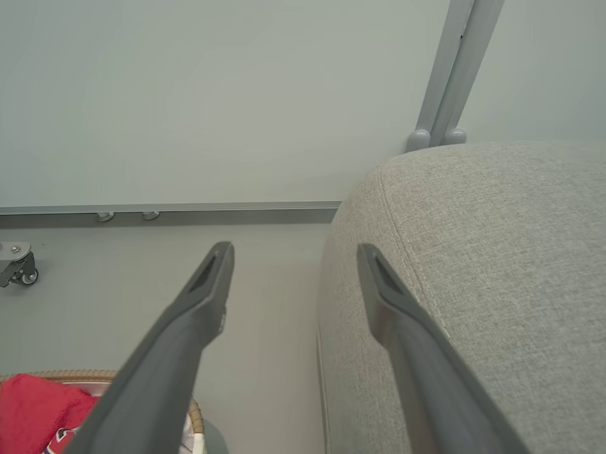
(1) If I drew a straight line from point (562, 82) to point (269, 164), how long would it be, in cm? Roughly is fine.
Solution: It's about 51 centimetres.
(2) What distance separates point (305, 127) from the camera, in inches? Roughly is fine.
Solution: Looks like 21 inches.
